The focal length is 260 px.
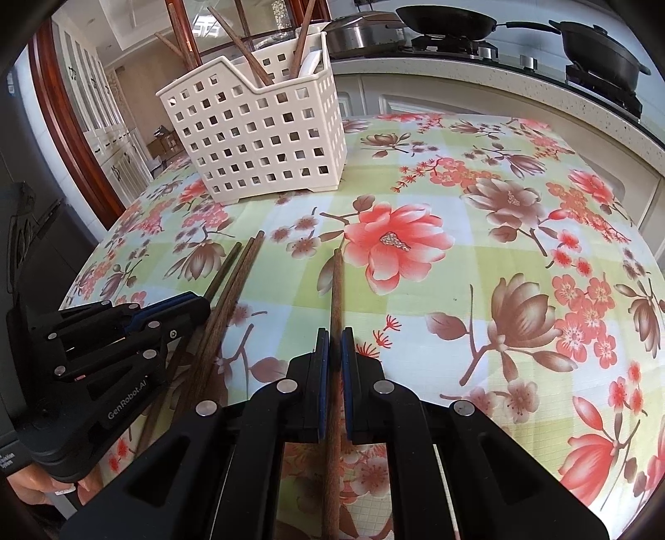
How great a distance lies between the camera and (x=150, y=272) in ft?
0.712

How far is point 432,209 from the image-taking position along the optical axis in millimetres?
189

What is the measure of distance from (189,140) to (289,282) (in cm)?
17.5

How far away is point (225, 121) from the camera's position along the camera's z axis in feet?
0.587

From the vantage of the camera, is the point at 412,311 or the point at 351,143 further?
the point at 351,143

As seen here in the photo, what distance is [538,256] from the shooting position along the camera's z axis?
140mm

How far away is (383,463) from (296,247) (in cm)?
15.3

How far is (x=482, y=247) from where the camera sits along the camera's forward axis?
0.511ft

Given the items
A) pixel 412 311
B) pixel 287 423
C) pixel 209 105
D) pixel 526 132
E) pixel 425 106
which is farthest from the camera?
pixel 425 106

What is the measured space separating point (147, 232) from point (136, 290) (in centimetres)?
11.6

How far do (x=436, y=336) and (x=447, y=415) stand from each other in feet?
0.207

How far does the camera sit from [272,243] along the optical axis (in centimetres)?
19.9

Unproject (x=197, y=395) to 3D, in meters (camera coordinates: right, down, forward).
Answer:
(-0.081, 0.071, 0.124)

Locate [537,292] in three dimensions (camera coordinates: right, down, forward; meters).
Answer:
(0.128, 0.011, 0.125)

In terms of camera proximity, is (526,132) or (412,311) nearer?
(412,311)

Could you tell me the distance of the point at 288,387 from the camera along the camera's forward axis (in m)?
0.078

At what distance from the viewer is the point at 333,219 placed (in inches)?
8.01
